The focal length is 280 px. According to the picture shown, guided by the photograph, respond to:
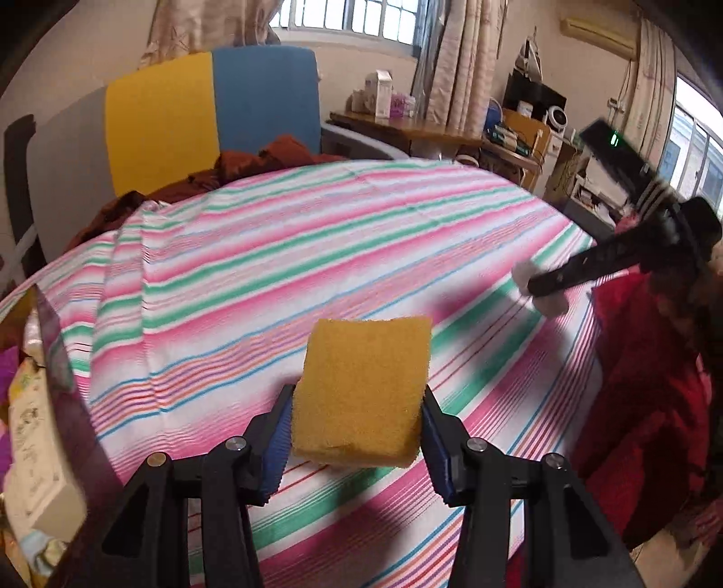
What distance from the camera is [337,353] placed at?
124mm

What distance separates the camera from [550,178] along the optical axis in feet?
5.646

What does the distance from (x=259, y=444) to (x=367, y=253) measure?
9.45 inches

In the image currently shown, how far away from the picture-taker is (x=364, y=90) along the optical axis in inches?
38.76

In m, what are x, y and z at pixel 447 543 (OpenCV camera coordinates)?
(0.051, 0.126, 0.110)

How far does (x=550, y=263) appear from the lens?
335 millimetres

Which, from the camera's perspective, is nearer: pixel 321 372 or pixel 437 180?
pixel 321 372

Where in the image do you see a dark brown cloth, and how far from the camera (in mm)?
(271, 158), 437 mm

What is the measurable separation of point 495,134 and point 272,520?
75.70 inches

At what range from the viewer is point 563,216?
0.513m

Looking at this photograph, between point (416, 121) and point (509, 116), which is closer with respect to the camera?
point (416, 121)

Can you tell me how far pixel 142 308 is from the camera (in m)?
0.200

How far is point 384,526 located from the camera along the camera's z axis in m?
0.117

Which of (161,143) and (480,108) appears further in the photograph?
(480,108)

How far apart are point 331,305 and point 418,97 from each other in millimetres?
1598

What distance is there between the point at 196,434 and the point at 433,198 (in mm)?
448

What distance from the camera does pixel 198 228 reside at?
0.295m

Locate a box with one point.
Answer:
[35, 452]

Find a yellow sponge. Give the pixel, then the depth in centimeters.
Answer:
[361, 389], 11.3 centimeters

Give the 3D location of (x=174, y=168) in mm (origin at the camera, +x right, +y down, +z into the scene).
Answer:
(-570, -462, 648)
